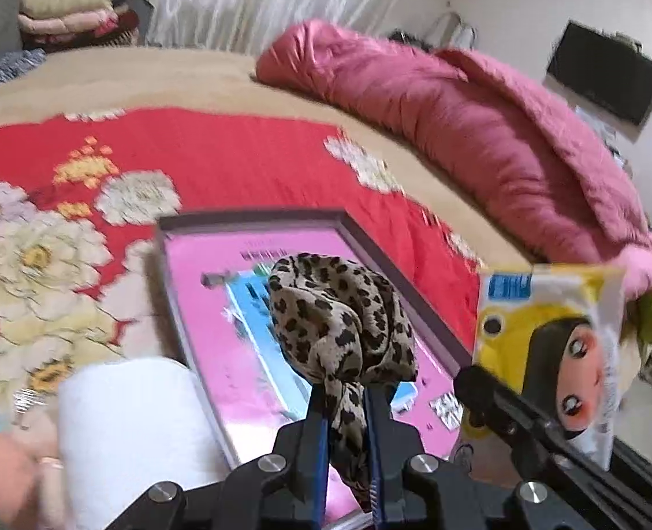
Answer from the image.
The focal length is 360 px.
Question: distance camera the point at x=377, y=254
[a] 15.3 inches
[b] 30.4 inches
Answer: a

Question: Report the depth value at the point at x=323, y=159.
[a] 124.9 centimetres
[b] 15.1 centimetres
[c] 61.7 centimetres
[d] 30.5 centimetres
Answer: c

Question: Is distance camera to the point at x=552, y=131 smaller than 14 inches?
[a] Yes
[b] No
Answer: b

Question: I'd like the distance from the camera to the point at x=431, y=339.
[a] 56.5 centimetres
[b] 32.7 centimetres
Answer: b

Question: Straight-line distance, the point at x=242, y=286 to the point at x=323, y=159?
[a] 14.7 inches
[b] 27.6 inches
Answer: a

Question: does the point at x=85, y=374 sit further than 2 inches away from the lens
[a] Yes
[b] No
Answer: a

